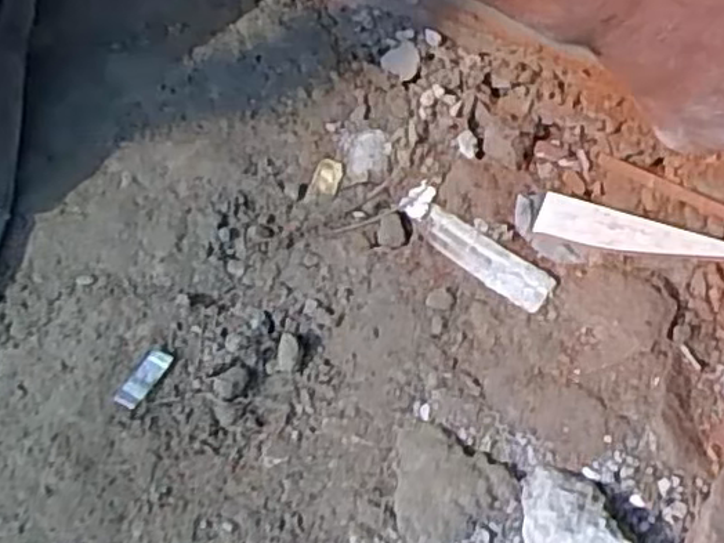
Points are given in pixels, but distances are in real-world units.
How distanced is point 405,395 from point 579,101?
0.176m

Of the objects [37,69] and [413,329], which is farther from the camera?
[37,69]

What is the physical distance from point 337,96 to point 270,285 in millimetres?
111

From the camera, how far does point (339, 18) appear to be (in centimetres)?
46.8

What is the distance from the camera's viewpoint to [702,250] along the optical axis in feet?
1.298

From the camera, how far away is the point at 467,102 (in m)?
0.451

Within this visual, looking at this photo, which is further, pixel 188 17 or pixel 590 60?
pixel 188 17

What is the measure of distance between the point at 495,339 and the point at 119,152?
0.700 ft

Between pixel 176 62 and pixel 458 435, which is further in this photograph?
pixel 176 62

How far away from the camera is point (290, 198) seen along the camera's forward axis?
0.451 metres

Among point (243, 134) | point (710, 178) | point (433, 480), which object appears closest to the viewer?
point (433, 480)

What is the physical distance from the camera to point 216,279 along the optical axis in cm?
43.3

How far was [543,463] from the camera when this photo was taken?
0.369m

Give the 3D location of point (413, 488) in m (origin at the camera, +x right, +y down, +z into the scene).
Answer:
(0.023, 0.092, 0.369)

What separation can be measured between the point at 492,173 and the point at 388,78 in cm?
7.9

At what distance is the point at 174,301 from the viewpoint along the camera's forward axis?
426 millimetres

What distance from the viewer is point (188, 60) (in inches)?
18.83

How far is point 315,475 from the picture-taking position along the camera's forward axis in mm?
387

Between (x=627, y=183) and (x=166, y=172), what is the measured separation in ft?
0.768

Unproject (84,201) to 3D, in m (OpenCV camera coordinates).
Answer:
(-0.134, -0.035, 0.444)

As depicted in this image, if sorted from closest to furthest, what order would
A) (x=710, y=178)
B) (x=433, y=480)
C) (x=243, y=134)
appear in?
(x=433, y=480) < (x=710, y=178) < (x=243, y=134)

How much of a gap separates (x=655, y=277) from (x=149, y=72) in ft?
0.936

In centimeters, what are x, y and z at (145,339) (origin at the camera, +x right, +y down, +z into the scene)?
(-9.9, 3.1, 41.9)
